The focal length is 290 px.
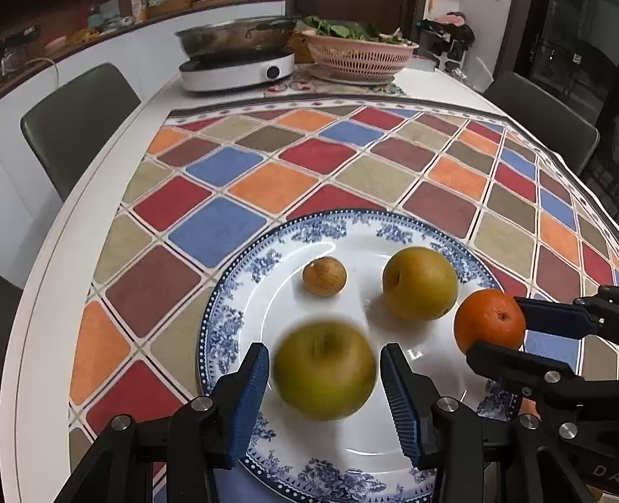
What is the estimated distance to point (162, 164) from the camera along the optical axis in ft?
1.04

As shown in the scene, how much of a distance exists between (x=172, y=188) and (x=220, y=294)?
0.17 meters

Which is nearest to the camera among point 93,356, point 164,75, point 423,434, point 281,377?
point 423,434

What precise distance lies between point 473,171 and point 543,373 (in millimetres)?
309

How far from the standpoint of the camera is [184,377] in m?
0.16

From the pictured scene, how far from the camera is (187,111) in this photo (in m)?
0.43

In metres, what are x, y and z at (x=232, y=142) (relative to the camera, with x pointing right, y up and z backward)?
(-0.100, 0.143, -0.346)

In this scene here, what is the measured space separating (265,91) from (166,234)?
0.38 metres

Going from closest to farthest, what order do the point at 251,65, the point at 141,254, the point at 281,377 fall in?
the point at 281,377, the point at 141,254, the point at 251,65

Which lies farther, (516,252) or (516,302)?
(516,252)

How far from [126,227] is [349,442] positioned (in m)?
0.27

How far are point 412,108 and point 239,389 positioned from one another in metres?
0.52

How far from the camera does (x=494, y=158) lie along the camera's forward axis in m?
0.35

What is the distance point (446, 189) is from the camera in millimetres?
287

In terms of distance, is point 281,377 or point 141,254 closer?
point 281,377

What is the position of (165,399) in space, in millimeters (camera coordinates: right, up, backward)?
(-92, -90, -147)

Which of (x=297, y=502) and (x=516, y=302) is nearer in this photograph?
(x=297, y=502)

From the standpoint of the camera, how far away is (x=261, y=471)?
4.44 inches

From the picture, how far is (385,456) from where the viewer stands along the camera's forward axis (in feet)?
0.40

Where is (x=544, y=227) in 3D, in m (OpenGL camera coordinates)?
(0.279, 0.037, -0.259)

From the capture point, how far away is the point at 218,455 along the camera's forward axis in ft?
0.19

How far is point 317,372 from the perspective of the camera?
93 millimetres

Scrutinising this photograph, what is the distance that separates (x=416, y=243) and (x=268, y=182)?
0.513 ft
